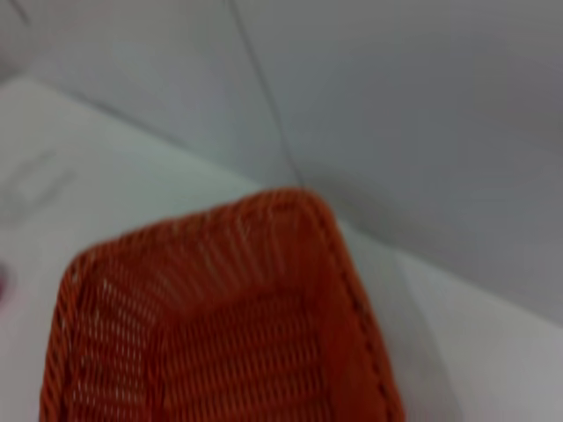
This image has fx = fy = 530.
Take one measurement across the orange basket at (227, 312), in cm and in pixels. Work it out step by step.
Physical size ≈ 21.5 cm
Edges: (56, 305), (369, 305)
Size in pixels = 369 − 56 = 313 px
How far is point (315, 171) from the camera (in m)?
0.44
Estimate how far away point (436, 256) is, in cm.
41.5
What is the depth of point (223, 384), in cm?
40.7
